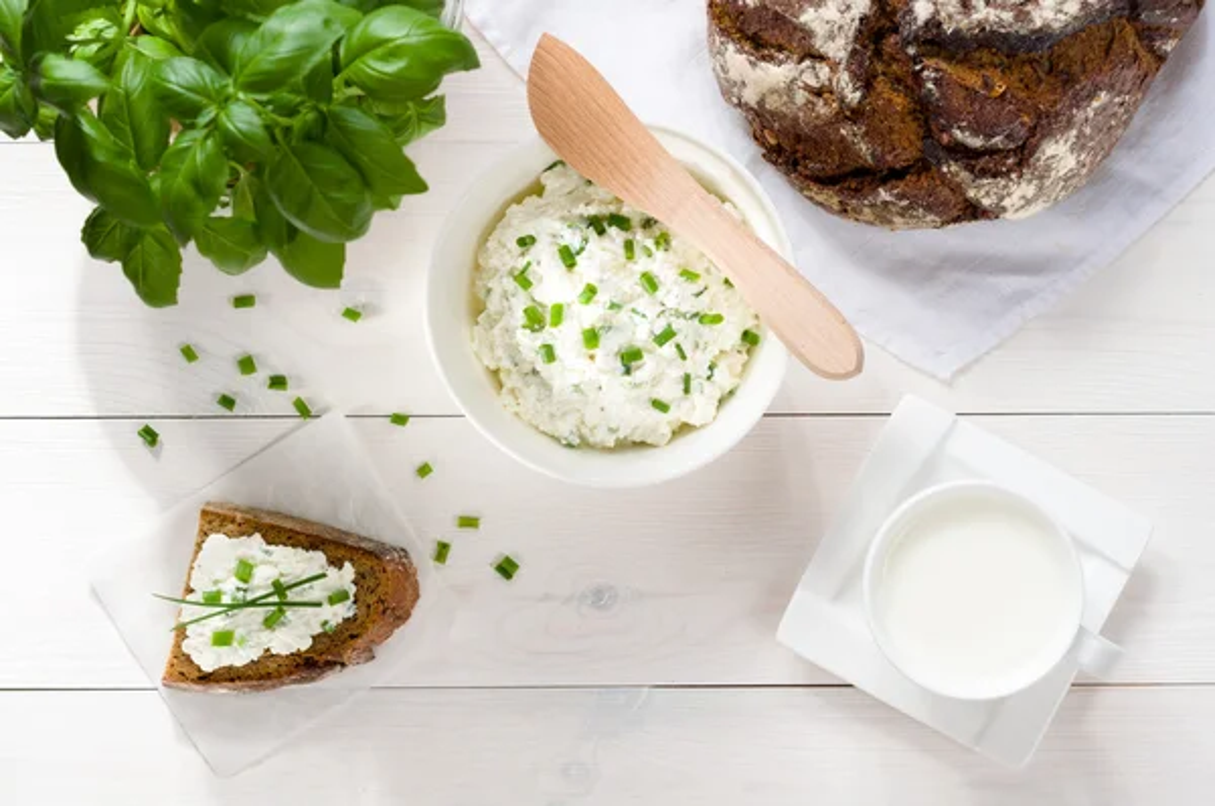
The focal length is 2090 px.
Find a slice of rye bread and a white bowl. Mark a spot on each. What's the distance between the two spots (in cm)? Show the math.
Slice of rye bread: at (327, 647), depth ≈ 82.8 cm
White bowl: at (482, 383), depth ≈ 79.1 cm
Offset in the image plane ≈ 12.2 cm
Depth offset = 82.8 - 79.1 = 3.7 cm
Distance = √(offset in the image plane² + depth offset²) = √(12.2² + 3.7²) = 12.7 cm
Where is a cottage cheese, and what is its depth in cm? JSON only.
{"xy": [608, 323], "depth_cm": 77.0}
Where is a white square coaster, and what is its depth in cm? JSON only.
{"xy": [863, 515], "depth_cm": 83.1}
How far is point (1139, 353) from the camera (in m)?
0.847
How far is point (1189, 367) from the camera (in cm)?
84.8
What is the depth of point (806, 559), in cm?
85.3
